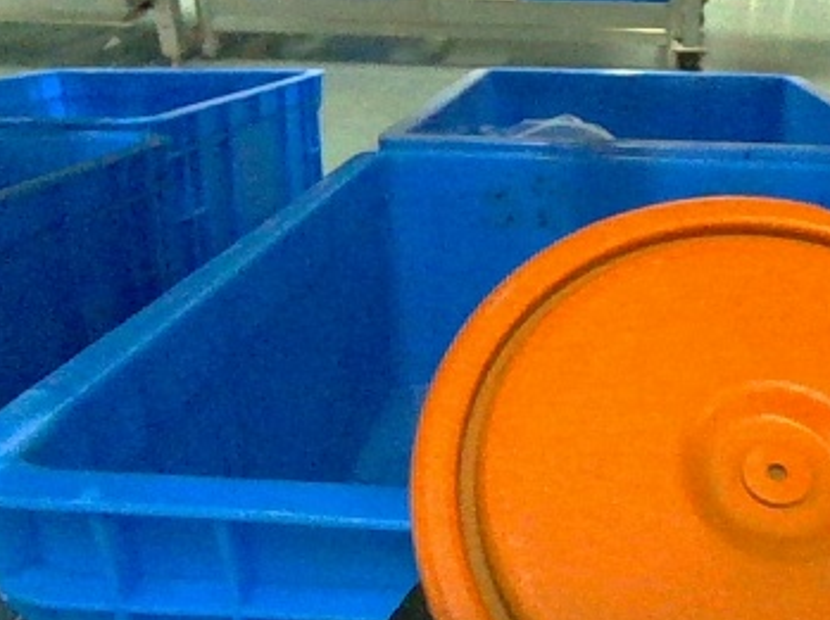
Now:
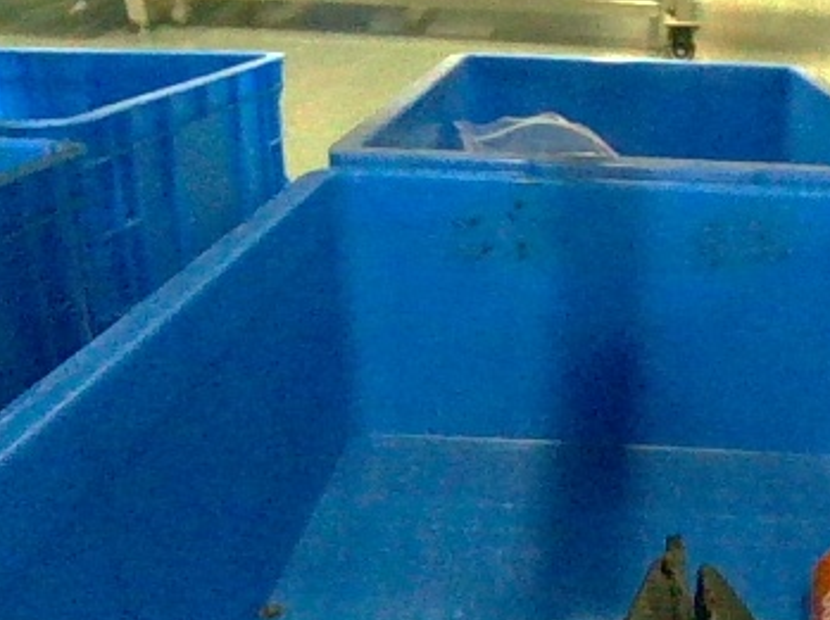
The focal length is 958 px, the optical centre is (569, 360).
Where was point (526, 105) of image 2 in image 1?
[545, 111]
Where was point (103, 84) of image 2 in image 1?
[160, 99]
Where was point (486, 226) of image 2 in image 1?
[514, 197]
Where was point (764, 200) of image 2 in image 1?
[752, 171]
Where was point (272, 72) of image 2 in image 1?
[313, 86]
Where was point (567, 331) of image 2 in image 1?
hidden
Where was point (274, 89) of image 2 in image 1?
[315, 101]
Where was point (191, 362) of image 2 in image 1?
[286, 279]
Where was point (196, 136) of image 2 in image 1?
[250, 139]
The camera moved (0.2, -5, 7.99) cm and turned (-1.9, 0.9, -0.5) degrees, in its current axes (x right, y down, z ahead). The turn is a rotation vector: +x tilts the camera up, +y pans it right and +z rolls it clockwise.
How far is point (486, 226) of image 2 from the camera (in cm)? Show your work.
Match in image 1: (514, 197)
Lens distortion: small
With the camera's turn undone = (514, 197) rotated by (1.9, -0.9, 0.5) degrees = (500, 163)
Disparity in y = 163 − 226 = -63 px
Pixels from centre = 163 − 360 = -197 px
Depth = (focal length × move down − pixels from centre × move ahead) / disparity = (958 × (-5) − (-197) × 7.99) / (-63) = (-4790 − (-1574.03)) / (-63) = -3215.97 / (-63) = 51.0 cm
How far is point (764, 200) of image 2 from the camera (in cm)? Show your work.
Match in image 1: (752, 171)
Lens distortion: small
With the camera's turn undone = (752, 171) rotated by (1.9, -0.9, 0.5) degrees = (739, 140)
Disparity in y = 140 − 200 = -60 px
Pixels from centre = 140 − 360 = -220 px
Depth = (focal length × move down − pixels from centre × move ahead) / disparity = (958 × (-5) − (-220) × 7.99) / (-60) = (-4790 − (-1757.8)) / (-60) = -3032.2 / (-60) = 50.5 cm
